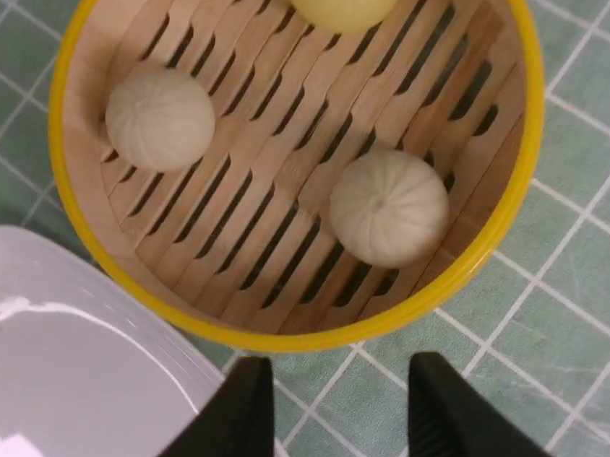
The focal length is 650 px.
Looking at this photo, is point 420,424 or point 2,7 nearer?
point 420,424

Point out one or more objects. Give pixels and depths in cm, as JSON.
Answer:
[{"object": "basket", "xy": [514, 179], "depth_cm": 26.5}]

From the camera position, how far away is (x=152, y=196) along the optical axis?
338 millimetres

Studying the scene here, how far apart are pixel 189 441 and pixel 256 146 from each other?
0.833 feet

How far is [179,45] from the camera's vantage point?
35.2 cm

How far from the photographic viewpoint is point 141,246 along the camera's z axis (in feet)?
1.096

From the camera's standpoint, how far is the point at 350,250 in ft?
0.966

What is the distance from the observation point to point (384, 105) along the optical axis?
0.320 meters

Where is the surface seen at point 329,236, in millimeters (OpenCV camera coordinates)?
(12, 4, 315)

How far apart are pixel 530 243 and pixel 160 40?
21.7 cm

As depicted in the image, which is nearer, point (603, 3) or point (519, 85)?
point (519, 85)

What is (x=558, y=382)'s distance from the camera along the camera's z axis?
1.007 feet

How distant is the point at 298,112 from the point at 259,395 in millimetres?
244

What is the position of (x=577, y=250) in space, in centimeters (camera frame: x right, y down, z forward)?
(13.1, 1.1, 31.5)

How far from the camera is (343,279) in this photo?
0.310m

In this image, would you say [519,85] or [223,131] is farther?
[223,131]

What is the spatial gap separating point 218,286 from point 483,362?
0.440 feet

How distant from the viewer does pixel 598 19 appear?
1.089 ft
